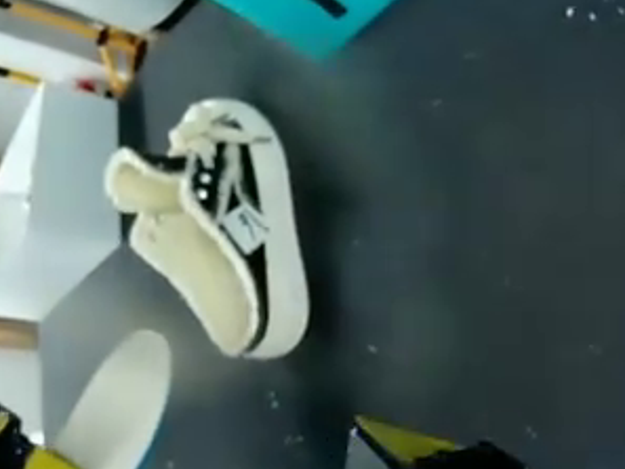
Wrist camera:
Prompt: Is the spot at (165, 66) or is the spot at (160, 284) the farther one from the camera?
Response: The spot at (165, 66)

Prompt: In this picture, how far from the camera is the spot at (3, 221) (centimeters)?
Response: 74.8 cm

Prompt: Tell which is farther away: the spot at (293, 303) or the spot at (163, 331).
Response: The spot at (163, 331)

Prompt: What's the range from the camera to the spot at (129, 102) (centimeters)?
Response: 67.3 cm

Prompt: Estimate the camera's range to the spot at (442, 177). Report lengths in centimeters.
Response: 30.0 cm

